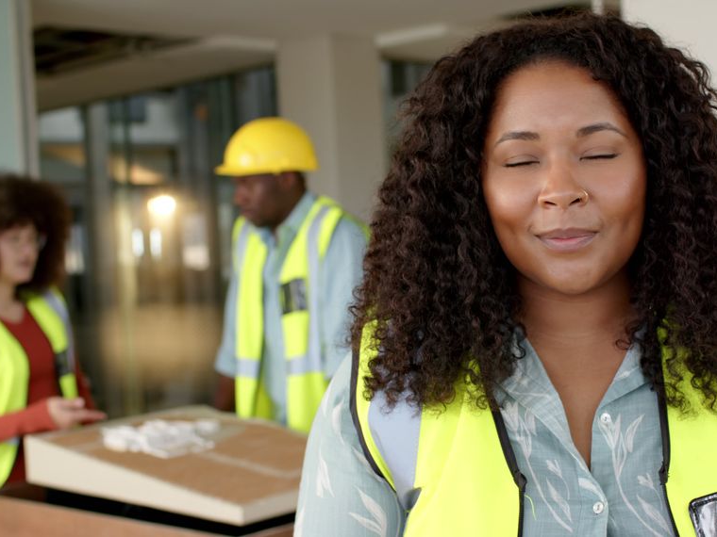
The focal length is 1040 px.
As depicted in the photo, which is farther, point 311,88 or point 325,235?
point 311,88

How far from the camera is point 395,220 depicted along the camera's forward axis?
52.8 inches

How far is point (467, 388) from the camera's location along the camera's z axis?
1.25 metres

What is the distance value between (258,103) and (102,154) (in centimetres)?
188

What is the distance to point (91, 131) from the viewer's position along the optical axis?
33.7 ft

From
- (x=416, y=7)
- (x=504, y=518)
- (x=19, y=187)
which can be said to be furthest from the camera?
(x=416, y=7)

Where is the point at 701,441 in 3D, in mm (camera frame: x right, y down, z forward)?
(398, 201, 1192)

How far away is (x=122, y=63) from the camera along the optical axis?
8743 millimetres

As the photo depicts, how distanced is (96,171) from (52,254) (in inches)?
259

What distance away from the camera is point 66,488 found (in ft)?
9.24

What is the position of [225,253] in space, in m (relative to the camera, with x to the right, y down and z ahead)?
(-1.24, -0.14, 9.76)

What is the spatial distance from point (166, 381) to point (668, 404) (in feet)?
30.1

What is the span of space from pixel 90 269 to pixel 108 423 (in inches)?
291

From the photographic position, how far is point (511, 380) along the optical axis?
1.25 m

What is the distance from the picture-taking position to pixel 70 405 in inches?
123

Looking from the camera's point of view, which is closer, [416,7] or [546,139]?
[546,139]

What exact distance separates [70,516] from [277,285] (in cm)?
155

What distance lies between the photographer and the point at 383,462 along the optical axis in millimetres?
1244

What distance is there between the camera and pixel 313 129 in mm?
7888

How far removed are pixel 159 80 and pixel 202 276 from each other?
1842 millimetres

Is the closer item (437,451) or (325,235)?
(437,451)

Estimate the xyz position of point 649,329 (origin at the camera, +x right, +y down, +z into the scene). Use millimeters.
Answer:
(359, 75, 1271)

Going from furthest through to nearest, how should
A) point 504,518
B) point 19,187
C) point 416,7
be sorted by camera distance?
point 416,7 > point 19,187 > point 504,518
